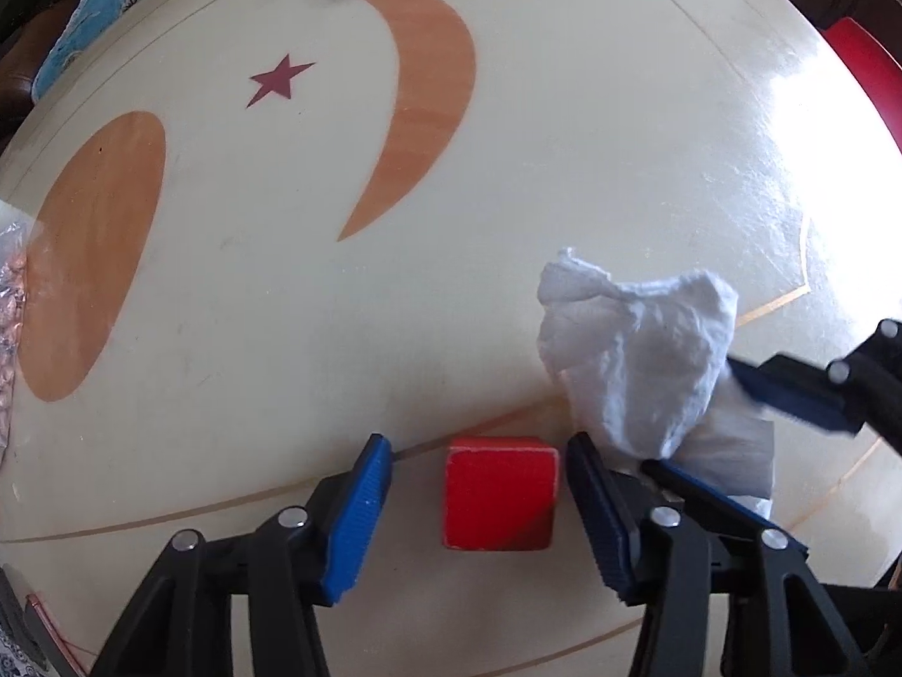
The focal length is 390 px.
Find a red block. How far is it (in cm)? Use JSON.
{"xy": [499, 492], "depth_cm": 9.5}
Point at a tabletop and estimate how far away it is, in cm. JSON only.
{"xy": [260, 320], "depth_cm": 13.0}
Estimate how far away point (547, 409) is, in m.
0.13
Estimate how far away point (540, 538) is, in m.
0.09
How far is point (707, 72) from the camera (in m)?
0.15
